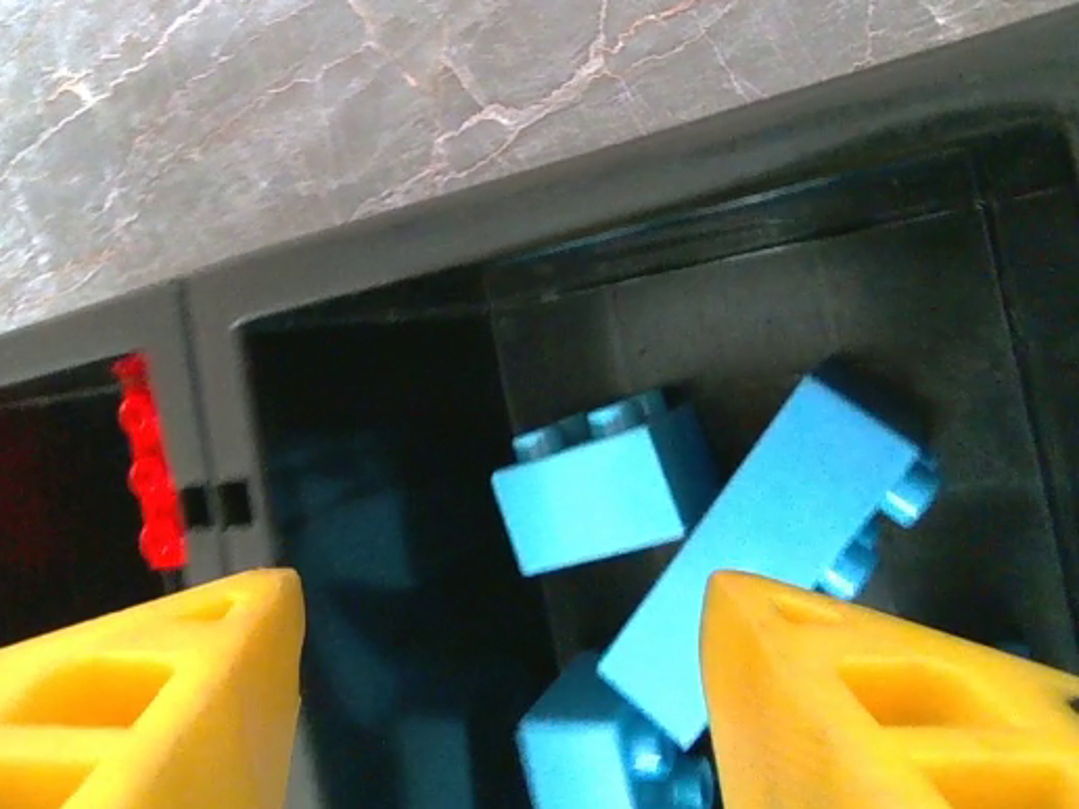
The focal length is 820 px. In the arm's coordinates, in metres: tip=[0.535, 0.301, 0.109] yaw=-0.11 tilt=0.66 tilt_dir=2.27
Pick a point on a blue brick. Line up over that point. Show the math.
Blue brick: pixel (615, 479)
Going straight down, the gripper lands at: (647, 511)
Error right in the image: about -0.006 m
Error up in the image: about 0.005 m
Image right, in the arm's axes = (cos(yaw), sin(yaw)) = (cos(-0.11), sin(-0.11)) = (0.994, -0.110)
Image up, in the arm's axes = (-sin(yaw), cos(yaw)) = (0.110, 0.994)
Move = error right * image right + error up * image up = -0.006 * (0.994, -0.110) + 0.005 * (0.110, 0.994) = (-0.005, 0.006) m
Goal = tip + move = (0.535, 0.301) + (-0.005, 0.006) = (0.530, 0.307) m
Length of the move = sqrt((-0.005)^2 + 0.006^2) = 0.008 m
Already lined up (within 0.02 m)? 0.008 < 0.02, so yes
